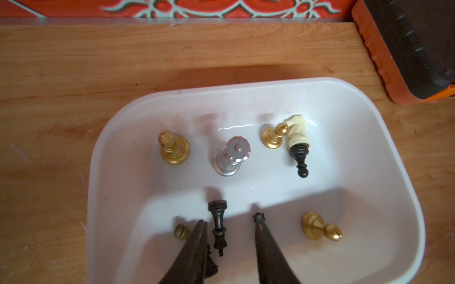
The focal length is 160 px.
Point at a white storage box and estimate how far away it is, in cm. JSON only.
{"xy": [270, 98], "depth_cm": 15.6}
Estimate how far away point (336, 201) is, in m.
0.185
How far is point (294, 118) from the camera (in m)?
0.199
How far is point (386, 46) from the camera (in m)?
0.241
